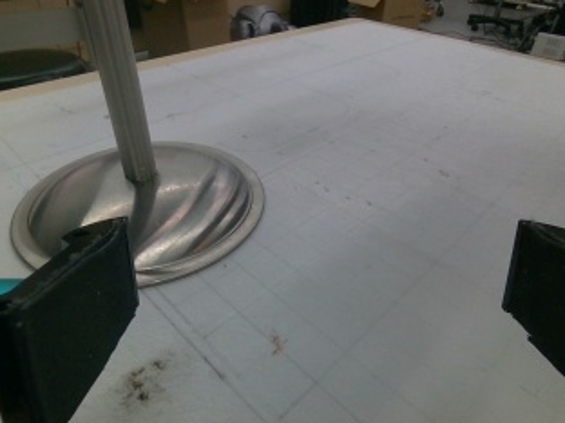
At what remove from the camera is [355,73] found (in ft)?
1.65

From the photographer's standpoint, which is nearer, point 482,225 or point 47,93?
point 482,225

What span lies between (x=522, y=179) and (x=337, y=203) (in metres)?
0.15

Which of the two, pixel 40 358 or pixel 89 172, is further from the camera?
pixel 89 172

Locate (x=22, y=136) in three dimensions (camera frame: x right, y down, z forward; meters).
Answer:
(-0.214, -0.062, 0.321)

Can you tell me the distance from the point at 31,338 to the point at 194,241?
16.0cm

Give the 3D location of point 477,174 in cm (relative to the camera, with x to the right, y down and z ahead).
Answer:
(15.1, -2.9, 30.4)

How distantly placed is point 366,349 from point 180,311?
0.283ft

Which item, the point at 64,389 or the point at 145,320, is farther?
the point at 145,320

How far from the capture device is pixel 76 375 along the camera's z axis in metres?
0.07

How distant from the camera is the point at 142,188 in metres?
0.24

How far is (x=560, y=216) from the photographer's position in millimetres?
264

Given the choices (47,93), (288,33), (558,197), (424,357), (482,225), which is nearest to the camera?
(424,357)

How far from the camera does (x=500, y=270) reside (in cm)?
21.6

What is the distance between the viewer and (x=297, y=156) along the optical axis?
31.4 centimetres

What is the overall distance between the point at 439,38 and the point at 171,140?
579 millimetres

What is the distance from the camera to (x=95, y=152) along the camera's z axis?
0.997 ft

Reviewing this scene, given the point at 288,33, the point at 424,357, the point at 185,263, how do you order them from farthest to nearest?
the point at 288,33
the point at 185,263
the point at 424,357

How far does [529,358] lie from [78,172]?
0.911 feet

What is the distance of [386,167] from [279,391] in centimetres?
20.3

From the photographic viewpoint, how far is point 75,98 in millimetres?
395

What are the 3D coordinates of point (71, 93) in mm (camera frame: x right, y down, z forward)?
(-220, -124, 407)

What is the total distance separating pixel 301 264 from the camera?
0.21m
